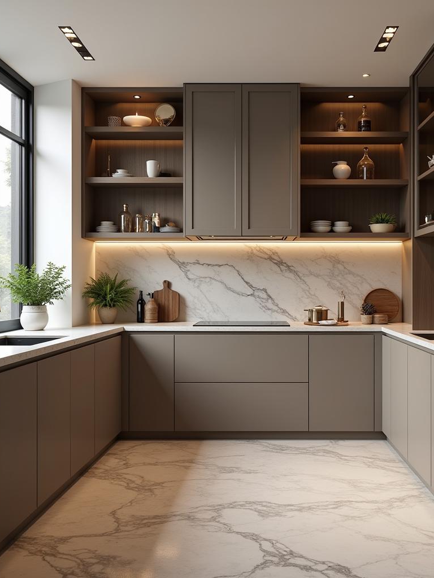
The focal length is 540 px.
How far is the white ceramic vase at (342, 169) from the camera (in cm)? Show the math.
Edge pixels: (332, 170), (351, 170)
True size ≈ 14.9 cm
Size in the image = 351 - 332 = 19 px
Distance = focal length * true size / size in the image = 540 * 14.9 / 19 = 423.5 cm
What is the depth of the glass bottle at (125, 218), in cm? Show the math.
Edge pixels: (126, 203), (126, 232)
True size ≈ 22.9 cm
Size in the image = 232 - 203 = 29 px
Distance = focal length * true size / size in the image = 540 * 22.9 / 29 = 426.4 cm
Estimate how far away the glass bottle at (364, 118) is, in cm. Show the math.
Edge pixels: (364, 104), (364, 132)
True size ≈ 21.2 cm
Size in the image = 132 - 104 = 28 px
Distance = focal length * true size / size in the image = 540 * 21.2 / 28 = 408.9 cm
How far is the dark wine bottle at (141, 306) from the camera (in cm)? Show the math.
Edge pixels: (141, 290), (139, 323)
True size ≈ 26.4 cm
Size in the image = sqrt((141 - 139)^2 + (323 - 290)^2) = 33 px
Distance = focal length * true size / size in the image = 540 * 26.4 / 33 = 432.0 cm
